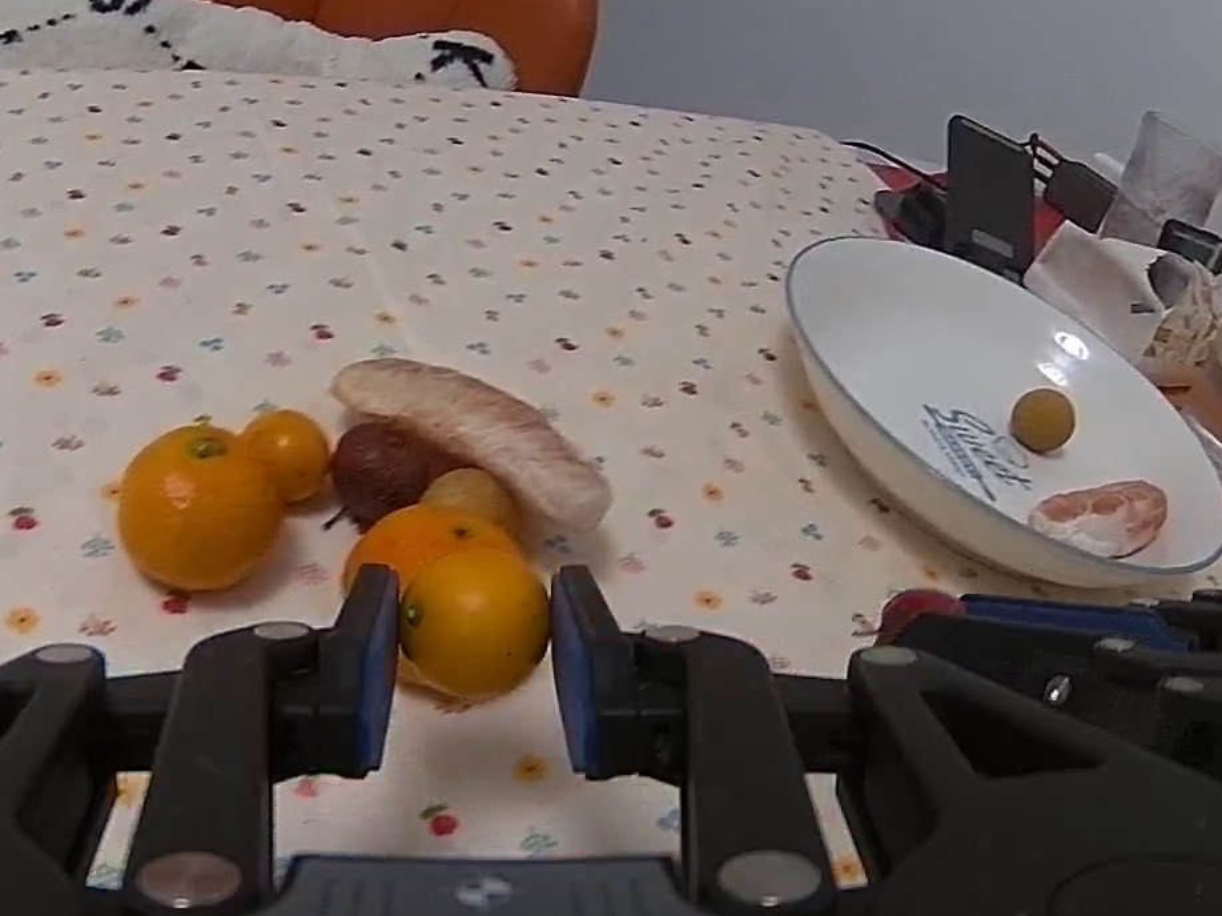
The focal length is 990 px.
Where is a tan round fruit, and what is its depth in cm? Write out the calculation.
Pixel: (463, 489)
Opposite edges: (435, 480), (519, 510)
Span in pixels = sqrt((519 - 435)**2 + (510 - 480)**2) = 89 px
True span ~ 2.2 cm
Depth = focal length * true span / span in pixels = 990 * 2.2 / 89 = 24.5 cm
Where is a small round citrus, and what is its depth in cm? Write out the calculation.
Pixel: (197, 495)
Opposite edges: (138, 453), (252, 567)
Span in pixels = sqrt((252 - 138)**2 + (567 - 453)**2) = 161 px
True span ~ 3.6 cm
Depth = focal length * true span / span in pixels = 990 * 3.6 / 161 = 22.1 cm
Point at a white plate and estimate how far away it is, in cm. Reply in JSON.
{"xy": [923, 350], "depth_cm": 39.8}
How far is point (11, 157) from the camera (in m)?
0.371
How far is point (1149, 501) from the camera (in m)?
0.301
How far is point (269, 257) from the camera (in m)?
0.352
